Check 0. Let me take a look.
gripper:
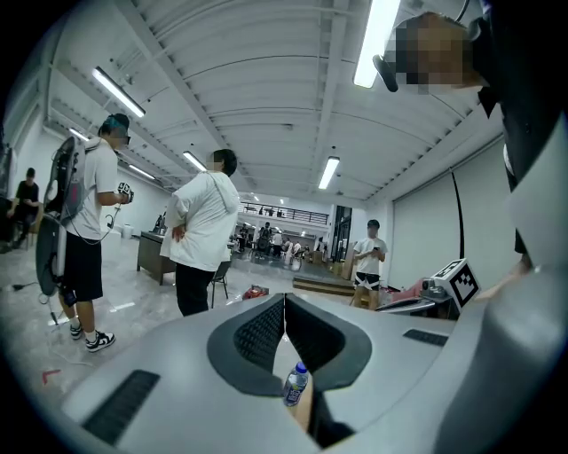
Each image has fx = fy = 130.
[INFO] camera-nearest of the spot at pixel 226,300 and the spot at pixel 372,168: The spot at pixel 226,300
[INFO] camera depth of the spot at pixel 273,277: 380 cm
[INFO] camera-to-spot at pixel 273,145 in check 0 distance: 231 cm
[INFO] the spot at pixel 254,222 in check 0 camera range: 508 cm
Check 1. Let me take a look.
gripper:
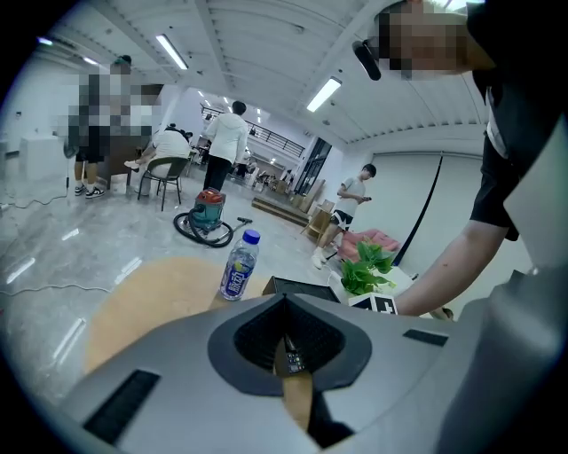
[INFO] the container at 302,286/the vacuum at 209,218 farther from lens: The vacuum
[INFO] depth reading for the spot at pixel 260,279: 47 cm
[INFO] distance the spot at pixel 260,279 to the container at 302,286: 16 cm
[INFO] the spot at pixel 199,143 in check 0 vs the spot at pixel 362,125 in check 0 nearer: The spot at pixel 362,125 in check 0
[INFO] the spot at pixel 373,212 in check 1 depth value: 239 cm
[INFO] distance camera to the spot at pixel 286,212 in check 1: 368 cm
